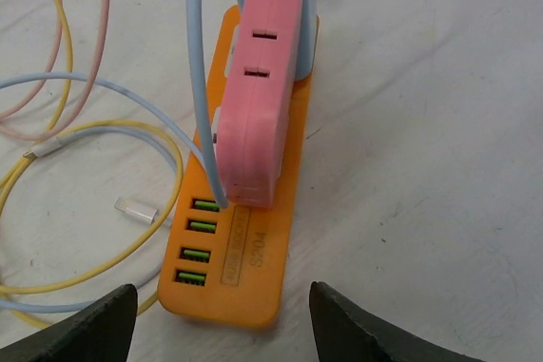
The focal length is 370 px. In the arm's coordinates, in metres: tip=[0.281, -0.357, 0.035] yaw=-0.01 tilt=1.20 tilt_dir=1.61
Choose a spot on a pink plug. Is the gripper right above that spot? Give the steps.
Pink plug: pixel (259, 104)
Spot straight below the gripper: (224, 292)
Gap right in the image ~ 0.019 m
Gap up in the image ~ 0.041 m
Image right, in the arm's axes = (cos(yaw), sin(yaw)) = (cos(-0.01), sin(-0.01)) = (1.000, -0.010)
Image up, in the arm's axes = (-sin(yaw), cos(yaw)) = (0.010, 1.000)
Move = gap right * image right + gap up * image up = 0.019 * (1.000, -0.010) + 0.041 * (0.010, 1.000) = (0.019, 0.041) m
Target = tip + move = (0.281, -0.357) + (0.019, 0.041) = (0.300, -0.316) m
Distance to move = sqrt(0.019**2 + 0.041**2) = 0.045 m
Lined up (within 0.02 m)? 0.045 >= 0.02, so no
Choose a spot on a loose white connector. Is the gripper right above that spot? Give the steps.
Loose white connector: pixel (136, 209)
Spot straight below the gripper: (224, 292)
Gap right in the image ~ -0.048 m
Gap up in the image ~ 0.047 m
Image right, in the arm's axes = (cos(yaw), sin(yaw)) = (cos(-0.01), sin(-0.01)) = (1.000, -0.010)
Image up, in the arm's axes = (-sin(yaw), cos(yaw)) = (0.010, 1.000)
Move = gap right * image right + gap up * image up = -0.048 * (1.000, -0.010) + 0.047 * (0.010, 1.000) = (-0.048, 0.047) m
Target = tip + move = (0.281, -0.357) + (-0.048, 0.047) = (0.233, -0.310) m
Distance to move = sqrt((-0.048)**2 + 0.047**2) = 0.067 m
Lined up (within 0.02 m)? 0.067 >= 0.02, so no
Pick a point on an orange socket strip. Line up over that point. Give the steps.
Orange socket strip: pixel (259, 276)
Spot straight below the gripper: (224, 292)
Gap right in the image ~ 0.015 m
Gap up in the image ~ 0.005 m
Image right, in the arm's axes = (cos(yaw), sin(yaw)) = (cos(-0.01), sin(-0.01)) = (1.000, -0.010)
Image up, in the arm's axes = (-sin(yaw), cos(yaw)) = (0.010, 1.000)
Move = gap right * image right + gap up * image up = 0.015 * (1.000, -0.010) + 0.005 * (0.010, 1.000) = (0.015, 0.005) m
Target = tip + move = (0.281, -0.357) + (0.015, 0.005) = (0.296, -0.352) m
Distance to move = sqrt(0.015**2 + 0.005**2) = 0.016 m
Lined up before the move (within 0.02 m)? 0.016 < 0.02, so yes
